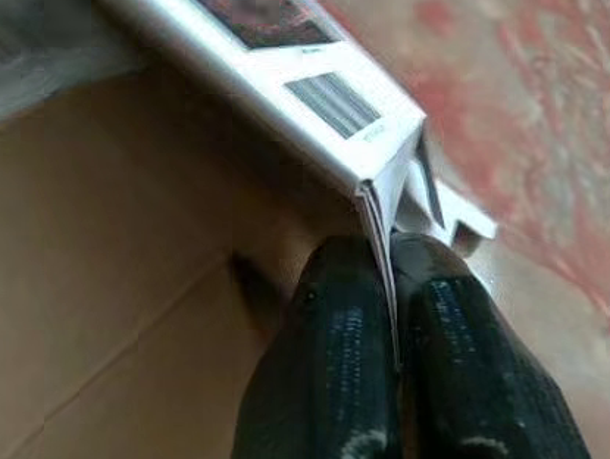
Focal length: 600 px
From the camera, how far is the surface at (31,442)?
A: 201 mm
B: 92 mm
B: 92 mm
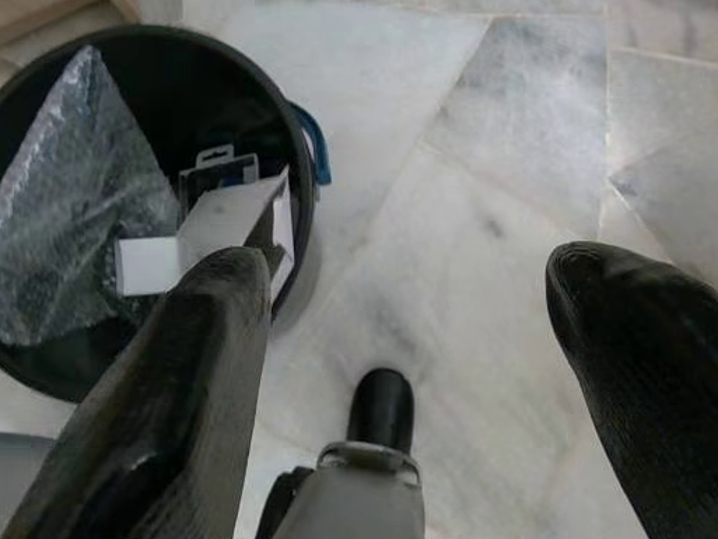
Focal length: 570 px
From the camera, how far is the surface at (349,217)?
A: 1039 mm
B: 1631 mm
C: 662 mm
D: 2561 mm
C: 662 mm
